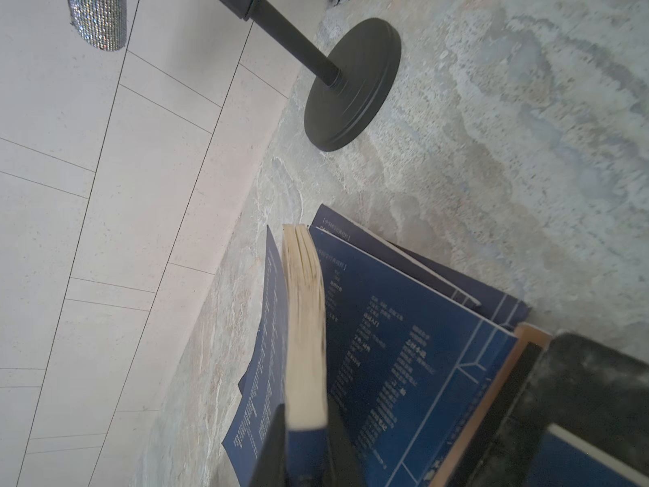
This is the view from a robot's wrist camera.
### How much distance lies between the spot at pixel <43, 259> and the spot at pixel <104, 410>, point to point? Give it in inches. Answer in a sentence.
The 3D distance between the spot at pixel <43, 259> and the spot at pixel <104, 410> comes to 11.8 inches.

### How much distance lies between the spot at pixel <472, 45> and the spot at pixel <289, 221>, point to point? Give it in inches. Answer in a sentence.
The 3D distance between the spot at pixel <472, 45> and the spot at pixel <289, 221> comes to 8.5 inches.

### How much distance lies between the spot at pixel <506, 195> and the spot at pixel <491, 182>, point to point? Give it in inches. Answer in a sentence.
The 3D distance between the spot at pixel <506, 195> and the spot at pixel <491, 182> comes to 0.5 inches.

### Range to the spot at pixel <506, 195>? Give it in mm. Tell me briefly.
The spot at pixel <506, 195> sits 153 millimetres from the camera.

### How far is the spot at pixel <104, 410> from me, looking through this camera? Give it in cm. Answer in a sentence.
From the lens, the spot at pixel <104, 410> is about 47.6 centimetres away.

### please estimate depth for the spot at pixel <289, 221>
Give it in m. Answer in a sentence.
From where the picture was taken, the spot at pixel <289, 221> is about 0.321 metres away.

